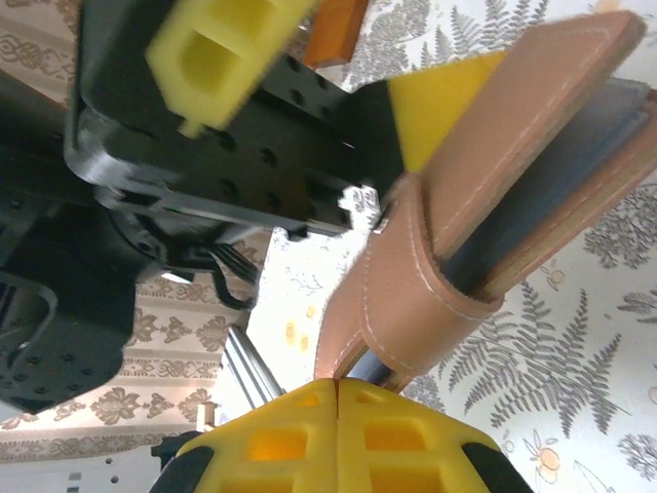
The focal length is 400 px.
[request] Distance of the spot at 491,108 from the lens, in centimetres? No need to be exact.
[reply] Depth: 7 cm.
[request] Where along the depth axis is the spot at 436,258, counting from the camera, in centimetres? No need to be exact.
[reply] Looks like 7 cm.
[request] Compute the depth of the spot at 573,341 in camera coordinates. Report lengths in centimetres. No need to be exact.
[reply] It's roughly 22 cm from the lens.
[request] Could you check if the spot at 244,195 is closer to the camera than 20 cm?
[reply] Yes.
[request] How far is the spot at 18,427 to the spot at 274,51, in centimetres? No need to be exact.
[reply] I'd say 76 cm.
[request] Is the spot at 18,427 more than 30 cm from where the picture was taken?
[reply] Yes.
